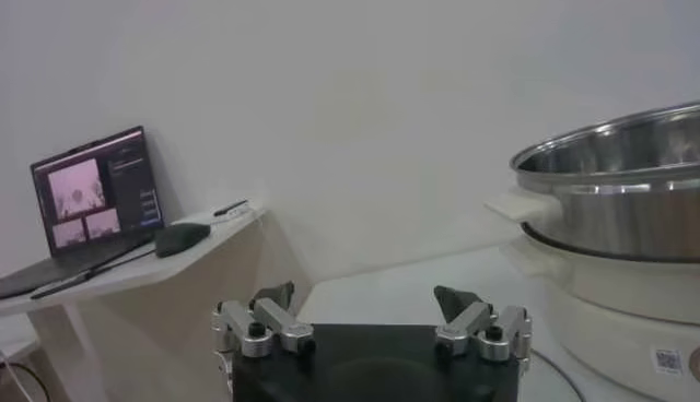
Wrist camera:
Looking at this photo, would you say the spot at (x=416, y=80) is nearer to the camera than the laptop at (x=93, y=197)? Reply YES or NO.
YES

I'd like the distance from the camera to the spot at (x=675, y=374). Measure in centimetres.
29.7

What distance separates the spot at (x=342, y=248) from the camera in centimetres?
80.1

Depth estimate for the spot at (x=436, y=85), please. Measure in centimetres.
69.0

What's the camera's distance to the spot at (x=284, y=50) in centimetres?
73.7

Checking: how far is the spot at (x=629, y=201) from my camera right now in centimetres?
27.5

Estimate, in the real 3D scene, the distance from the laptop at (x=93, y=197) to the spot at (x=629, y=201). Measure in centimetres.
103.9

